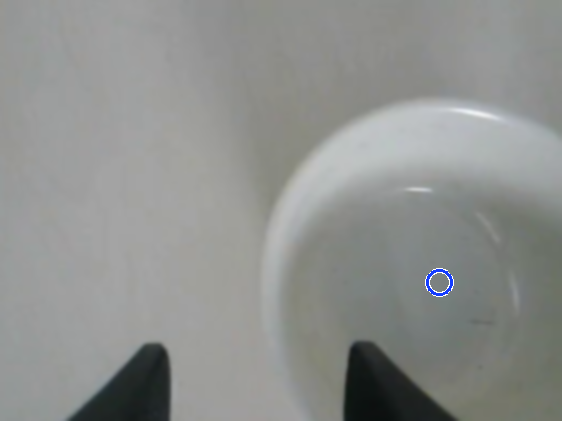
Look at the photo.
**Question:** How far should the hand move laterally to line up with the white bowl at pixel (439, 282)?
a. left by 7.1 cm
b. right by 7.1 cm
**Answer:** b

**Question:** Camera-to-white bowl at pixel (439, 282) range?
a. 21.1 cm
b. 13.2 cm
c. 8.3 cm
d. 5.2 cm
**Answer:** a

